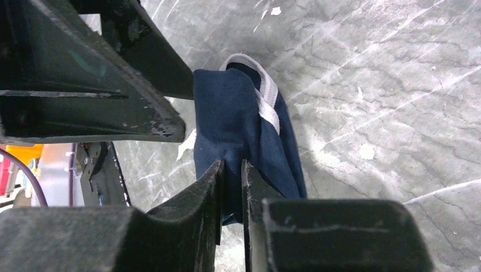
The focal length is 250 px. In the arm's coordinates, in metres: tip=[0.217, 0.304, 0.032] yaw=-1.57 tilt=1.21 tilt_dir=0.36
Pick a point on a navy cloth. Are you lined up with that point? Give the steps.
Navy cloth: pixel (237, 137)
Spot straight below the gripper: (235, 165)
Error right in the picture ≈ 0.005 m
Error up in the picture ≈ 0.017 m
Picture right, in the arm's axes = (cos(yaw), sin(yaw)) = (cos(-1.57), sin(-1.57)) = (0.001, -1.000)
Picture up, in the arm's axes = (-sin(yaw), cos(yaw)) = (1.000, 0.001)
Move = error right * picture right + error up * picture up = 0.005 * (0.001, -1.000) + 0.017 * (1.000, 0.001) = (0.017, -0.005) m
New position = tip + move = (0.217, 0.304) + (0.017, -0.005) = (0.234, 0.299) m
Distance to move = sqrt(0.017^2 + (-0.005)^2) = 0.018 m
Lined up (within 0.02 m)? 0.018 < 0.02, so yes
